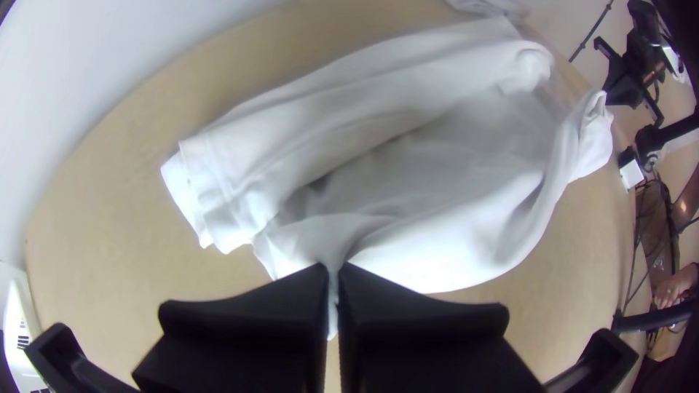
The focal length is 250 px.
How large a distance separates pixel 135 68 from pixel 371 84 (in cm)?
46.9

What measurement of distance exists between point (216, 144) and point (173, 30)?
409 millimetres

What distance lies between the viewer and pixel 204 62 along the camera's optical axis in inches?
9.82

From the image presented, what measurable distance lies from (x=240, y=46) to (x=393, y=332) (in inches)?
13.31

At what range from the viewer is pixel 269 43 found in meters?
0.262

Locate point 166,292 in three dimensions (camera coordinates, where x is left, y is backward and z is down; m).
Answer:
(0.133, -0.161, 0.073)

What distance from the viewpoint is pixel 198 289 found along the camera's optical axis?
0.540 ft

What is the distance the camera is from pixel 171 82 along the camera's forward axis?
0.779 ft

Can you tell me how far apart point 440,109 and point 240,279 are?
23.3 cm

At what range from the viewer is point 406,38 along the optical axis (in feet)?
0.812

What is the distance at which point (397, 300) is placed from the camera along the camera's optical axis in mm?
59

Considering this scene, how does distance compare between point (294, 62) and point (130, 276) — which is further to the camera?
point (294, 62)

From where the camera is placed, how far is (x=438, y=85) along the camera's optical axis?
220 millimetres

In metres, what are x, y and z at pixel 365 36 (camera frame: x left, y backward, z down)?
(-0.044, -0.275, -0.215)

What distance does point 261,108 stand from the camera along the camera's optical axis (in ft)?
0.636

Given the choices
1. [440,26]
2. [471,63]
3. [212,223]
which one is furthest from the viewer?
[440,26]

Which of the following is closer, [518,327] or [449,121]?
[518,327]

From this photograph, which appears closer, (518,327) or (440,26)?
(518,327)

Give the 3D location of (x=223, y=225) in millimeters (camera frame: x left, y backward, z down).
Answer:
(74, -159, 17)

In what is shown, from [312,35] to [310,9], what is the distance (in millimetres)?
83

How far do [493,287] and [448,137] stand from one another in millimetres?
143

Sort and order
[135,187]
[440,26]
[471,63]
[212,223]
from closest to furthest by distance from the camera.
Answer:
1. [212,223]
2. [135,187]
3. [471,63]
4. [440,26]

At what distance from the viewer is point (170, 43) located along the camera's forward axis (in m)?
0.350
